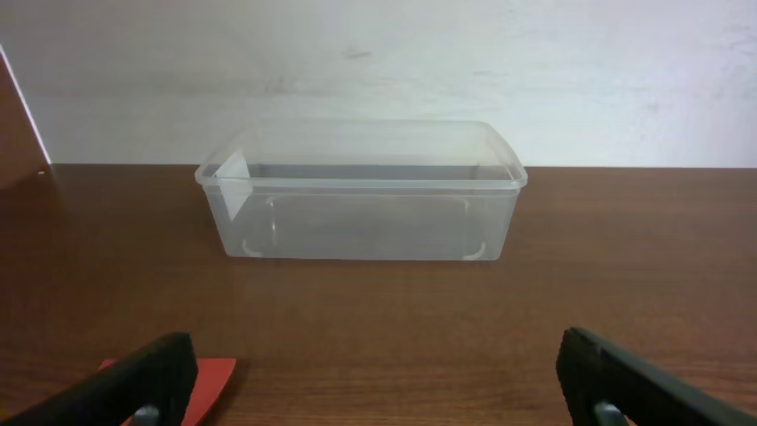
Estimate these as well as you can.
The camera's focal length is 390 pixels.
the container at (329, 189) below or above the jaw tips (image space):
above
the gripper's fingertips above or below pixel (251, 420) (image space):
above
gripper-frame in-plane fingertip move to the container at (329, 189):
4.6cm to the left, then 6.4cm down
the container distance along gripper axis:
25.7cm
